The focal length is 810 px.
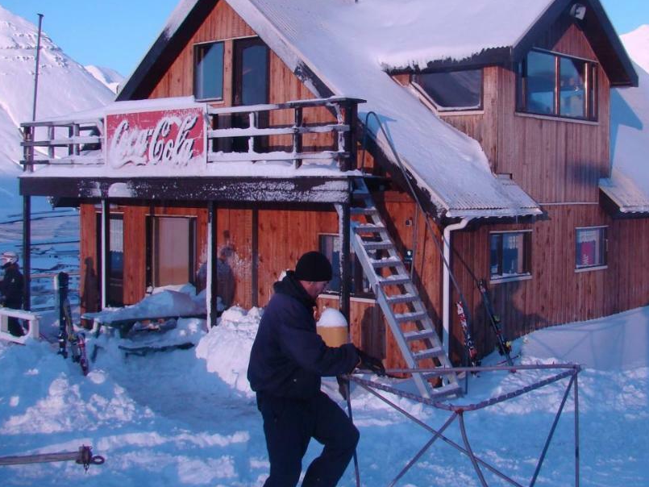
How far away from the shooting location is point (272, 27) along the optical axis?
12.9 metres

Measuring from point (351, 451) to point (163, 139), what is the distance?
814 centimetres

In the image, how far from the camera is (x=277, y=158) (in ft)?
37.2

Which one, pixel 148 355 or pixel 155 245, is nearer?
pixel 148 355

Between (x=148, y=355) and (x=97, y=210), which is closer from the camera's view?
(x=148, y=355)

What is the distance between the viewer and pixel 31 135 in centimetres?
1568

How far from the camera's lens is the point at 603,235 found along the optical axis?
49.6ft

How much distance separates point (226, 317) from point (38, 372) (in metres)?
4.18

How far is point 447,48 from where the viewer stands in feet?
42.0

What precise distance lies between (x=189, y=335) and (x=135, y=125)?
3.58 m

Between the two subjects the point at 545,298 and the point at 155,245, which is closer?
the point at 545,298

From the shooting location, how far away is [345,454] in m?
5.92

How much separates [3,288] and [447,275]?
30.3 ft

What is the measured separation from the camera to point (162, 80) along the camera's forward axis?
1601cm

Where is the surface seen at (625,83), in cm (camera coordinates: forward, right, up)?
(1569, 601, 319)

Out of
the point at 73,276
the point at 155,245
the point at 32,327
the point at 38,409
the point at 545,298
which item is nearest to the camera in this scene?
the point at 38,409

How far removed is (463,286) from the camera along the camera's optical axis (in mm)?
11795

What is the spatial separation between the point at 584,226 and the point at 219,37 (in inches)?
294

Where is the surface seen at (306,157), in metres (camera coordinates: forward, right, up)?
(11.01, -0.24, 1.16)

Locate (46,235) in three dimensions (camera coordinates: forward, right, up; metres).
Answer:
(60.42, -19.90, 0.68)

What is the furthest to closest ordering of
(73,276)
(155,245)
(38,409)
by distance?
(73,276) → (155,245) → (38,409)

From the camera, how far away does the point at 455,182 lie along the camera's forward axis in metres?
11.0

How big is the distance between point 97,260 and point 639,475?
12650 mm
